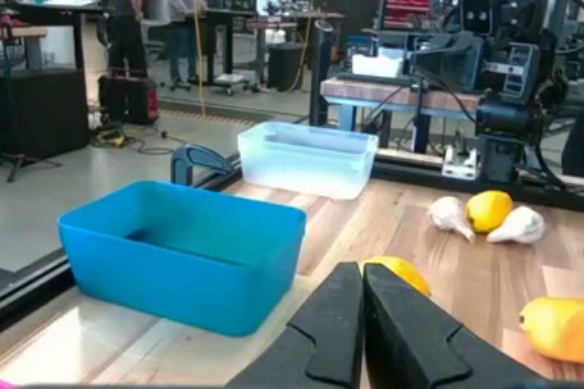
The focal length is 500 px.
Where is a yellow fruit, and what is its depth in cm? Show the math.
Location: (491, 205)
Edge pixels: (470, 219), (510, 199)
Apparent size = sqrt((510 - 470)^2 + (219 - 199)^2) = 45 px
True size: about 5.3 cm
Depth = focal length * true size / apparent size = 500 * 5.3 / 45 = 58.9 cm
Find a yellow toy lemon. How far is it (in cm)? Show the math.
Location: (572, 328)
Edge pixels: (570, 361), (575, 300)
Apparent size = sqrt((575 - 570)^2 + (361 - 300)^2) = 61 px
True size: about 4.5 cm
Depth = focal length * true size / apparent size = 500 * 4.5 / 61 = 36.9 cm
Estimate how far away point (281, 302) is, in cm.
43.4
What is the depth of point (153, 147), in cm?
383.9
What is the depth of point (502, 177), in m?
0.71
